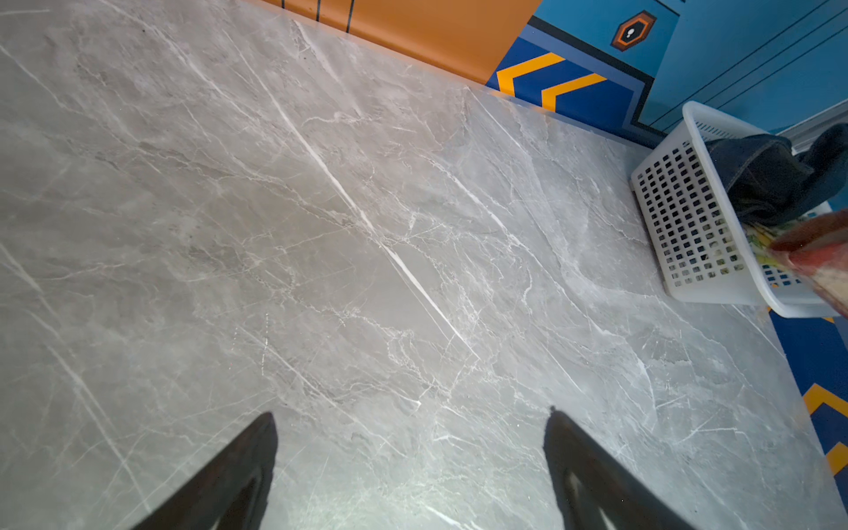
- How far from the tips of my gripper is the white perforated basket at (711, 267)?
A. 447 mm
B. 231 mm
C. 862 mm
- A.
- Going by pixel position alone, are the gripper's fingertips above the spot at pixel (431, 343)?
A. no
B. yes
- A.
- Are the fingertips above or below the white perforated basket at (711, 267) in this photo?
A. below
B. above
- A.
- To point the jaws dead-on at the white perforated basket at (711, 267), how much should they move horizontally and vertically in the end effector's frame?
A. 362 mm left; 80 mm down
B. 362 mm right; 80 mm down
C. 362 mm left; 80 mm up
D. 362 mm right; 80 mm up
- B.
